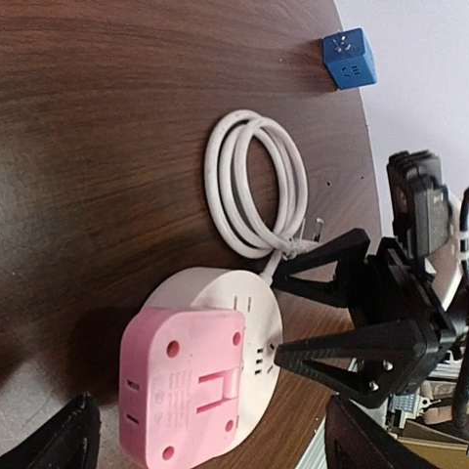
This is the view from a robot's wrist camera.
[request] Looking at a transparency of this image from its reverse side, is the blue cube plug to the right or left?
[reply] left
[request] Where should a robot be, right or left of the blue cube plug, to push it away from the side edge of the picture it's nearest?
[reply] right
[request] If fog creeps into the image from the bottom edge, which of the blue cube plug or the pink socket block at (182, 362) is swallowed first?
[reply] the pink socket block
[request] Making a collage where they overlap and the real depth order is kept, which of the blue cube plug or the pink socket block at (182, 362) goes in front?
[reply] the pink socket block
[request] Is `depth(the blue cube plug) - depth(the pink socket block at (182, 362))` negative or positive?
[reply] positive
